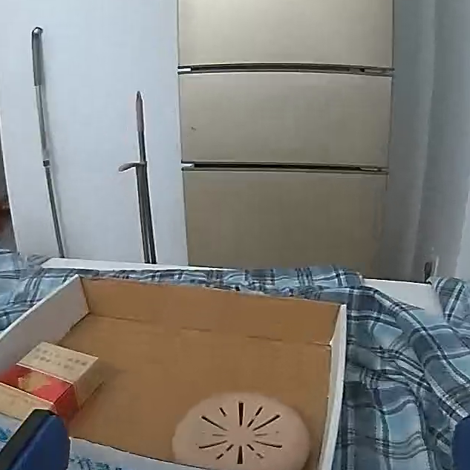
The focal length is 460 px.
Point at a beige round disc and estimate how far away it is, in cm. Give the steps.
Location: (242, 441)
Opposite edges: (179, 422), (311, 445)
Size in the image = sqrt((311 - 179)**2 + (445 - 422)**2) = 134 px
Actual size ~ 8.1 cm
Depth = focal length * actual size / size in the image = 460 * 8.1 / 134 = 27.8 cm
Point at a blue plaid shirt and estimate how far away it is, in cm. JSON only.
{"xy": [437, 367], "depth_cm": 27.9}
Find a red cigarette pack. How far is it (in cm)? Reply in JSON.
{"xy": [44, 382], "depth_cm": 28.3}
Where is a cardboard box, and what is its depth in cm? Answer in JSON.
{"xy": [333, 404], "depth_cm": 25.1}
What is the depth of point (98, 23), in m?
1.43
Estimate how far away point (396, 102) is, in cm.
149.2
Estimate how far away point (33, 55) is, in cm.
147.3
